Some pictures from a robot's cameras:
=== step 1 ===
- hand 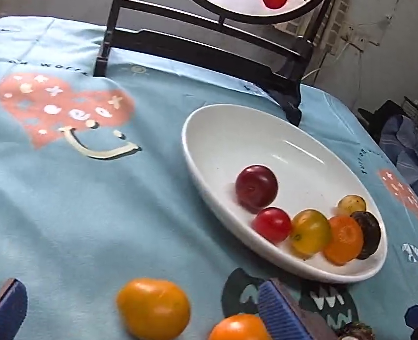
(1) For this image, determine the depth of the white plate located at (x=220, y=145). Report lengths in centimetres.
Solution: 34.1
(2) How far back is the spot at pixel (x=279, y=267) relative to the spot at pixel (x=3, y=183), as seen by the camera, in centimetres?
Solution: 5.3
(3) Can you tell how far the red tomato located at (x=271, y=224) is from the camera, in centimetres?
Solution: 23.6
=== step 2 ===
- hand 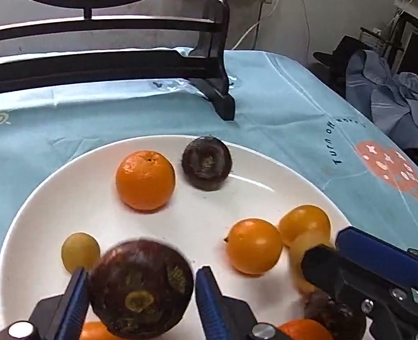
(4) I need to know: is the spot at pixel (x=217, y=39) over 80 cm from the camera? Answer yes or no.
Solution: No
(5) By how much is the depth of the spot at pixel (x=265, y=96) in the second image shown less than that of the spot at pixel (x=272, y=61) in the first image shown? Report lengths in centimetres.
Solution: 71.6
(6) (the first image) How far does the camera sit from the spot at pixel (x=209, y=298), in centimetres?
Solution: 19.4
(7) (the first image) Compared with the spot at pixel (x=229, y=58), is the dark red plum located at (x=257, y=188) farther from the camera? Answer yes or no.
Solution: No
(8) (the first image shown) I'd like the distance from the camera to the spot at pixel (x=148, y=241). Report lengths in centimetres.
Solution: 20.8
